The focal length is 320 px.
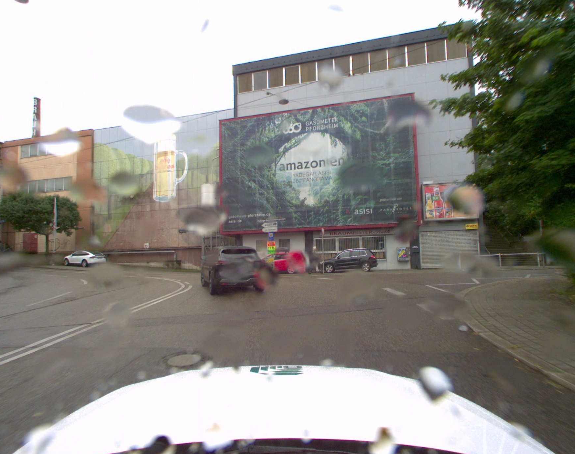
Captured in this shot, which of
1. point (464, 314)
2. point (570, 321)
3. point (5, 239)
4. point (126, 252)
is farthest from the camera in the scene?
point (5, 239)

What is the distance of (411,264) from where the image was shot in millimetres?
24760

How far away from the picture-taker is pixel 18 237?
4181 cm

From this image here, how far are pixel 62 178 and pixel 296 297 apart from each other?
4490 cm

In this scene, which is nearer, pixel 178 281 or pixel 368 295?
pixel 368 295

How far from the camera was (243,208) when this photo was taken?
1057 inches

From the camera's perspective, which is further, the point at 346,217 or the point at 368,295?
the point at 346,217

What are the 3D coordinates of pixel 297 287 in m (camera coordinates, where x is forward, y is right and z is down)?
(11.68, 0.33, 2.21)

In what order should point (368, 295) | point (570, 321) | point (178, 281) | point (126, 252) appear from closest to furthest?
point (570, 321)
point (368, 295)
point (178, 281)
point (126, 252)

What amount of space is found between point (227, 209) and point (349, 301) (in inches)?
793

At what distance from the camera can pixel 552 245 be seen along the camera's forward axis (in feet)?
29.7

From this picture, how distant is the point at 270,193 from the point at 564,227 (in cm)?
2014

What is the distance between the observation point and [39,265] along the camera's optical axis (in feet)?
105

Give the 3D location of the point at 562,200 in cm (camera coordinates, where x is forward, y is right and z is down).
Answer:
(897, 734, -69)

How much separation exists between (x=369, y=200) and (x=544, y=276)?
1377cm

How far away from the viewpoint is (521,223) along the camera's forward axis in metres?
27.5

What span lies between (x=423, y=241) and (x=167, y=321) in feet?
73.8

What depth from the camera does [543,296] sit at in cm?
770

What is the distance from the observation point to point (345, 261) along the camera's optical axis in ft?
76.5

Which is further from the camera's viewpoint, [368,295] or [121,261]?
[121,261]

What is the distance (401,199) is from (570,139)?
19.1 metres

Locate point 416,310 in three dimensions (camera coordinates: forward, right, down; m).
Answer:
(7.13, 2.86, 1.83)

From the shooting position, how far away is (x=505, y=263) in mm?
23667
